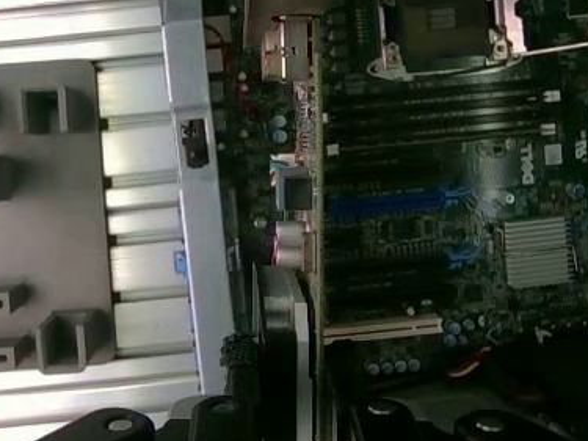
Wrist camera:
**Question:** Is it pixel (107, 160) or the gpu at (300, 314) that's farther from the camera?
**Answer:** pixel (107, 160)

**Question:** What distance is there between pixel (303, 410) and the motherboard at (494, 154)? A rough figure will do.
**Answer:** 31 centimeters

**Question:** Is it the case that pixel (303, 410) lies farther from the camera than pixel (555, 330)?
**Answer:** no

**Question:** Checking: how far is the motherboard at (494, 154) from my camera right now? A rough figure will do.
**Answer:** 41 centimeters

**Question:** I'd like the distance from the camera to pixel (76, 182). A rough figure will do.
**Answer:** 41 centimeters

